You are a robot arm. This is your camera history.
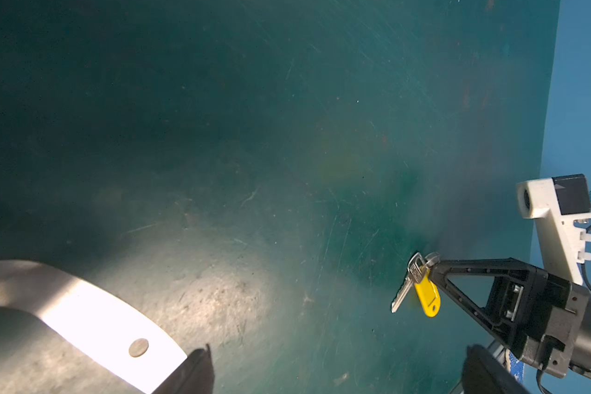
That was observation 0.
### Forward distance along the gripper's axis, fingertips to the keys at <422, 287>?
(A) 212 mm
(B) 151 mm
B

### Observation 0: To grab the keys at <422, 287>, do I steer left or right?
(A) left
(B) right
B

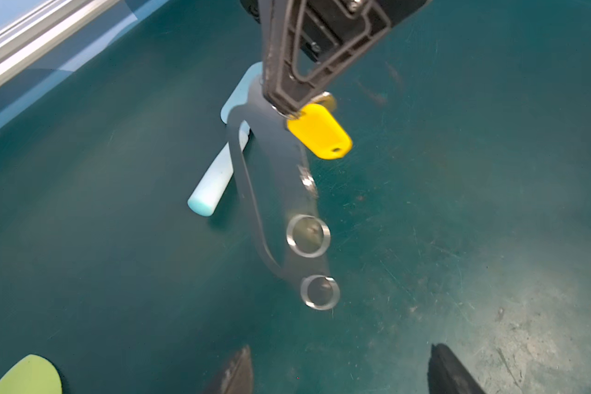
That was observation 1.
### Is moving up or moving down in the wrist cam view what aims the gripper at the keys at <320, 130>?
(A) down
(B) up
B

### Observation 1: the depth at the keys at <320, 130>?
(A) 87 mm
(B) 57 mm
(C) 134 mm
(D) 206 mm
C

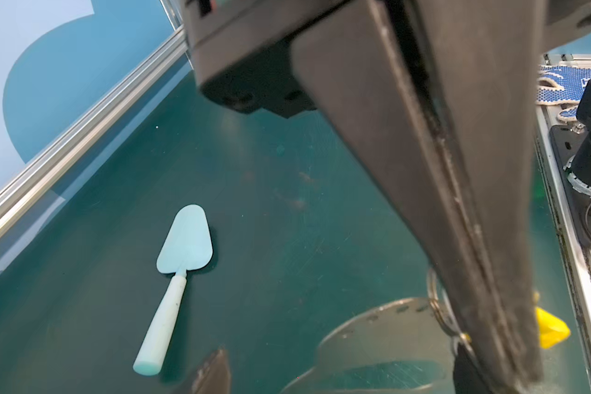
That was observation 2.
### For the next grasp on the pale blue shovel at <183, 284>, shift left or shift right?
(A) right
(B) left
B

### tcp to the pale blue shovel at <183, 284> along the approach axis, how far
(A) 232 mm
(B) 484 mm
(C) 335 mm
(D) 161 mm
A

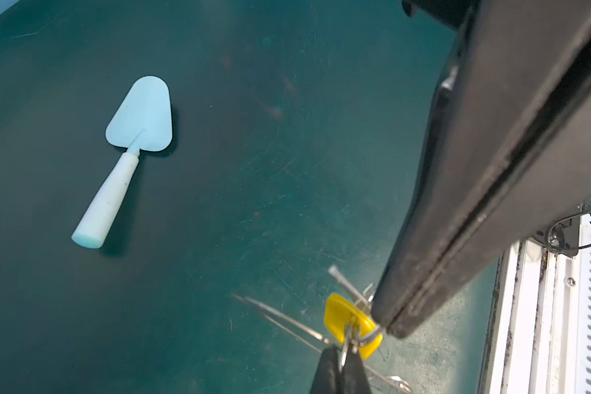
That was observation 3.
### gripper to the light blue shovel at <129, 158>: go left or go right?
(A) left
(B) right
A

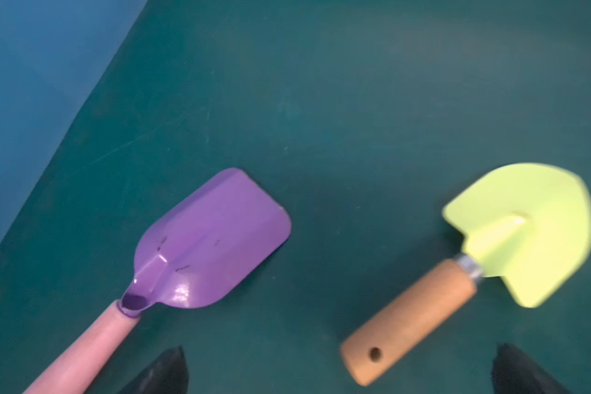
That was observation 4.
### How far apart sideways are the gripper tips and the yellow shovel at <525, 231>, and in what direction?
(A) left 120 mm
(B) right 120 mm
B

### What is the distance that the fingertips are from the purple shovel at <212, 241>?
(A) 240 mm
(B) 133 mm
B

